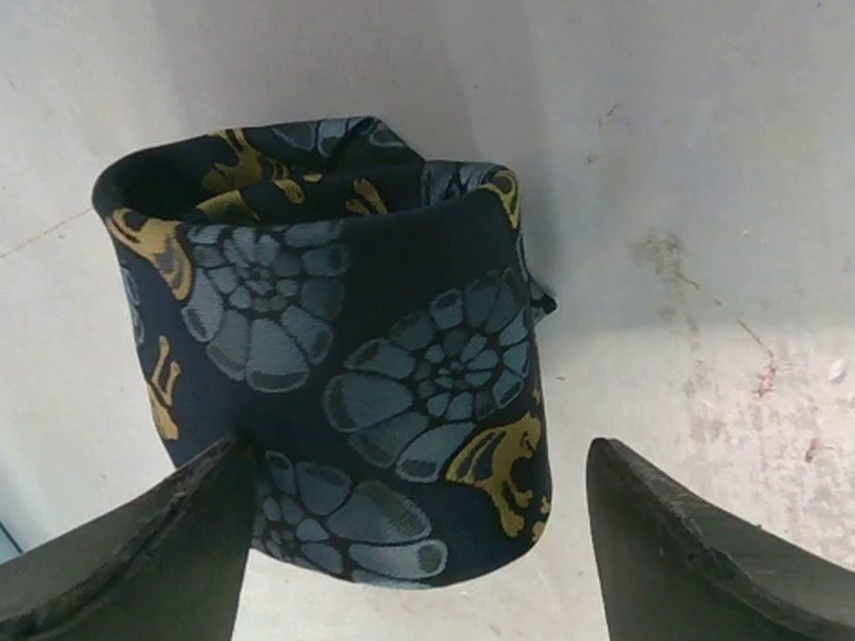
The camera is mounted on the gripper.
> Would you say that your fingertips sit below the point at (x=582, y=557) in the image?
no
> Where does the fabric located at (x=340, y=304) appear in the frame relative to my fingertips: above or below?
above
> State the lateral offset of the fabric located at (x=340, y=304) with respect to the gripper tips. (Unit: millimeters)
12 millimeters left
